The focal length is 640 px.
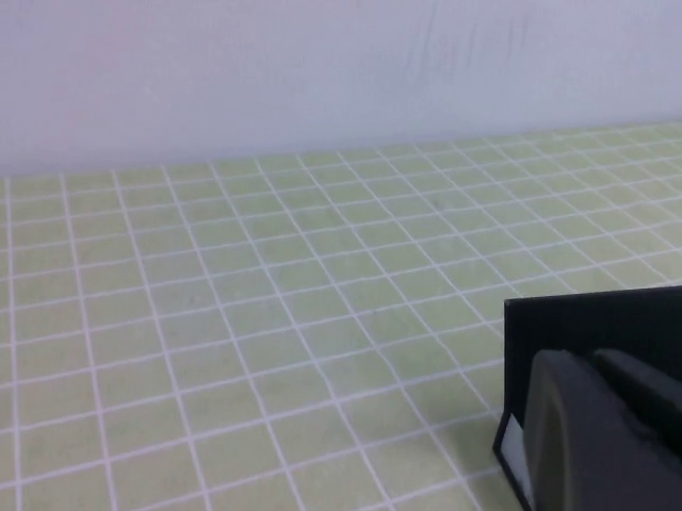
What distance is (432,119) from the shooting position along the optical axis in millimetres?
815

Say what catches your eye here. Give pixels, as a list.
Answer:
- case [597, 318]

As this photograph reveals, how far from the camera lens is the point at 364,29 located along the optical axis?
0.712m

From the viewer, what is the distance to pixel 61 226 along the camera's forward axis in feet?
2.019

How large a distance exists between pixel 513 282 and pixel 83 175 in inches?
18.37

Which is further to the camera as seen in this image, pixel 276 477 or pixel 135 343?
pixel 135 343

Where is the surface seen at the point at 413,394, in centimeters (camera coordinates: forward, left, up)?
(44.9, -5.4, -9.1)

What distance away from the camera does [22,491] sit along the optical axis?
0.373m

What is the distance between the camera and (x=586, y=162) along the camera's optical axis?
0.816 m

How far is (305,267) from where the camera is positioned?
1.910 ft

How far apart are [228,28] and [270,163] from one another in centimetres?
16.1

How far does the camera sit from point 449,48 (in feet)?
2.507

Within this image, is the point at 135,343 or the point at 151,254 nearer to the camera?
the point at 135,343

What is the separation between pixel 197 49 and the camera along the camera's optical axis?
662mm

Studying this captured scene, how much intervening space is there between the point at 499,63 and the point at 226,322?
50.4cm

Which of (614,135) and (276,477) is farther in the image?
(614,135)

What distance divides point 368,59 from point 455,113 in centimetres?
15.0

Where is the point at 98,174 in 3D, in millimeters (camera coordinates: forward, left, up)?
(709, 261, 99)
